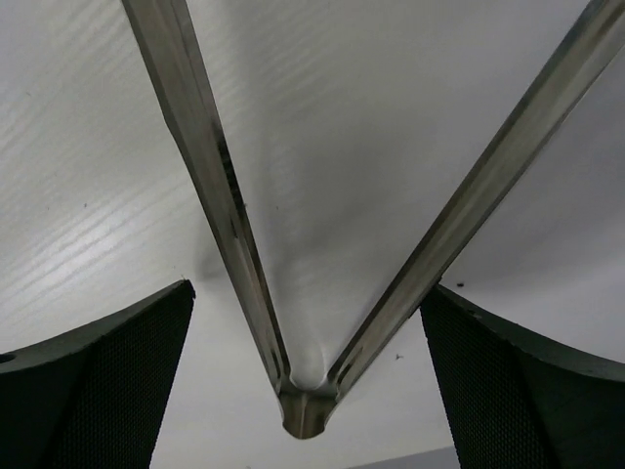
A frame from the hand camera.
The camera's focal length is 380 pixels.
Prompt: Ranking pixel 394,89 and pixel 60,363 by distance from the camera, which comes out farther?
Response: pixel 394,89

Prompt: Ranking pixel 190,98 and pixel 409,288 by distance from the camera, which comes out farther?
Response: pixel 409,288

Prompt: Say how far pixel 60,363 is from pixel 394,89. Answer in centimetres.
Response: 10.2 centimetres

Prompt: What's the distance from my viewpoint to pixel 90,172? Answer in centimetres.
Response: 12.8 centimetres

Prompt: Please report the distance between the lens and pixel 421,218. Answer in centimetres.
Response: 12.8 centimetres

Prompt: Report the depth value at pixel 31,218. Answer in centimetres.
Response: 14.1 centimetres

